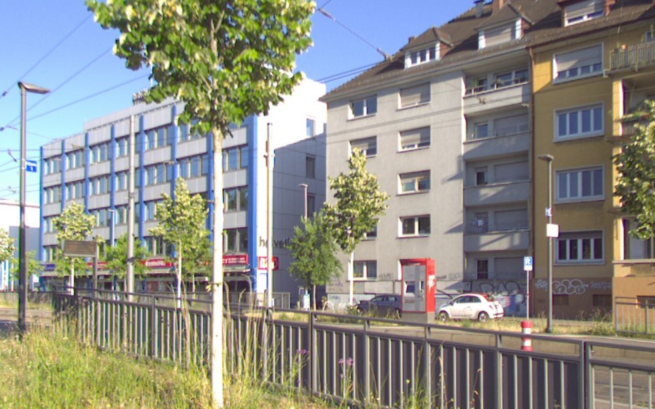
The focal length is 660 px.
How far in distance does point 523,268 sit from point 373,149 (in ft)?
49.7

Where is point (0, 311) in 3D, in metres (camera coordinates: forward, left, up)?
(38.95, 19.66, -6.25)

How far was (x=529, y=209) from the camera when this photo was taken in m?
38.2

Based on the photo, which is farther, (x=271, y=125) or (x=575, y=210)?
(x=575, y=210)

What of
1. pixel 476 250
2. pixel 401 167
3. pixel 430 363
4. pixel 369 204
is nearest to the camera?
pixel 430 363

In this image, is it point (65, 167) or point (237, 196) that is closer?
point (237, 196)

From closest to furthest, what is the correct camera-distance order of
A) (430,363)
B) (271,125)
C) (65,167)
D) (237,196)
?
(430,363) → (271,125) → (237,196) → (65,167)

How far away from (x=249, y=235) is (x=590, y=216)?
86.0 feet

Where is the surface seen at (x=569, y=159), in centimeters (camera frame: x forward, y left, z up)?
(3703, -1317, 233)

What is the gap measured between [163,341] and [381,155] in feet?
123

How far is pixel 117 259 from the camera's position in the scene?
55.9 metres

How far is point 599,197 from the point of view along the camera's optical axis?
35952 mm

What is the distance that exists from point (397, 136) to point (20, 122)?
34110 mm

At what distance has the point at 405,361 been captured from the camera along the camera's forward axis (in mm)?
6091

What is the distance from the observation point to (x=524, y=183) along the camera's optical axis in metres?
38.5

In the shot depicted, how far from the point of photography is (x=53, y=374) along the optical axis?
7.62 meters

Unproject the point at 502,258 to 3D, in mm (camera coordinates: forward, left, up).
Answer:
(40030, -10501, -3185)

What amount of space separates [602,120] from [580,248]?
6.63m

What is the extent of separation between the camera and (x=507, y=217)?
40361 millimetres

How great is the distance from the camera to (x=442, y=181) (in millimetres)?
41878

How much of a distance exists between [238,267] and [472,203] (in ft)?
68.6

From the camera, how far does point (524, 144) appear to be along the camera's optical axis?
3887cm

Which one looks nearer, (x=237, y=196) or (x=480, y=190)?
(x=480, y=190)
